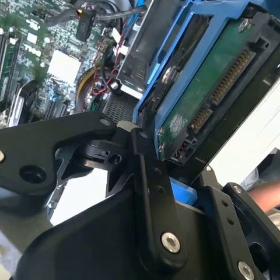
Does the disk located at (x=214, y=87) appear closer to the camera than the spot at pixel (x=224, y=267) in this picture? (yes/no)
No.
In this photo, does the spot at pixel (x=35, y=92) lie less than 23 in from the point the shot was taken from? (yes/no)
Yes.
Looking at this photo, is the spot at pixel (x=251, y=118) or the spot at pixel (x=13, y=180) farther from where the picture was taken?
The spot at pixel (x=251, y=118).
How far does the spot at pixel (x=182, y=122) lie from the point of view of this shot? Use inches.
4.3 in.
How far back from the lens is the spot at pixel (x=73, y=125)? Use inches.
3.7 in.
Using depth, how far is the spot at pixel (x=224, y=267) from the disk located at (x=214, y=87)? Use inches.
2.6 in.
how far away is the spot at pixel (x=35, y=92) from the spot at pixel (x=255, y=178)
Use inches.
28.5 in.
